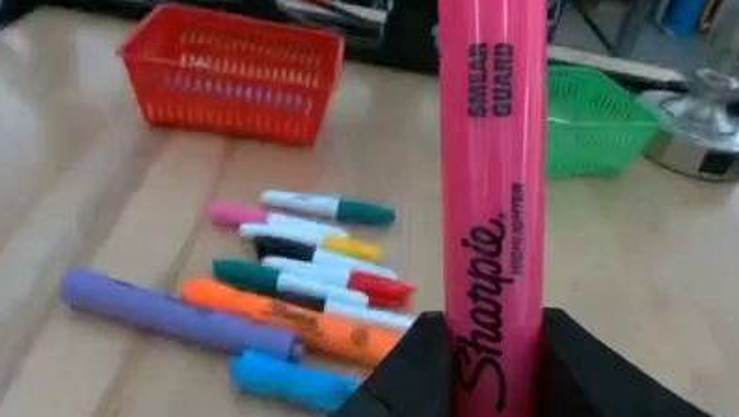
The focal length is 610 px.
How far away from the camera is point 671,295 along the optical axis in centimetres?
38.7

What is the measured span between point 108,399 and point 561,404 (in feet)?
0.79

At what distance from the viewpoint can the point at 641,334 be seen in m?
0.35

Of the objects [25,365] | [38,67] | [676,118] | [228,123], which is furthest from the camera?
[676,118]

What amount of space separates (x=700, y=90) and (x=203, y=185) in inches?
18.04

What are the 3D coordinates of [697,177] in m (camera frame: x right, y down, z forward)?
(0.307, -0.029, 0.537)

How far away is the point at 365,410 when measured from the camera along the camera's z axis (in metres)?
0.07

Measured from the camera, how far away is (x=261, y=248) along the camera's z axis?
0.36 meters

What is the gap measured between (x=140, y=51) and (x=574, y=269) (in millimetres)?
350

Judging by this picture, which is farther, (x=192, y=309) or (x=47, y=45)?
(x=47, y=45)

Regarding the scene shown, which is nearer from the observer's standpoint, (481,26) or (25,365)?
(481,26)

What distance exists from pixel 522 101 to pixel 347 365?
0.23 meters

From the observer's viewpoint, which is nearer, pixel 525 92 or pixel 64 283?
pixel 525 92

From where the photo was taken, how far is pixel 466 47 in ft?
0.30

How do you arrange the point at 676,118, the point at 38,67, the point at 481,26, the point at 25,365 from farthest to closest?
the point at 676,118
the point at 38,67
the point at 25,365
the point at 481,26

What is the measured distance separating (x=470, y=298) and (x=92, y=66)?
513 mm

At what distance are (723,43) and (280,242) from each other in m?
0.44

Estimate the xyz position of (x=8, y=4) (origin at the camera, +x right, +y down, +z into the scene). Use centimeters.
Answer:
(-31.8, -18.0, 56.8)

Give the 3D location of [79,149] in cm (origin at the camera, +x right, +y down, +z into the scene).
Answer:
(-19.2, -3.9, 41.9)

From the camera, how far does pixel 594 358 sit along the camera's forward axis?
0.08m

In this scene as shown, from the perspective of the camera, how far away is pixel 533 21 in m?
0.09

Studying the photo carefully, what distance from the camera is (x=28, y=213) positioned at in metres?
0.36

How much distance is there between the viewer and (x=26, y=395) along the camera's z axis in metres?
0.26
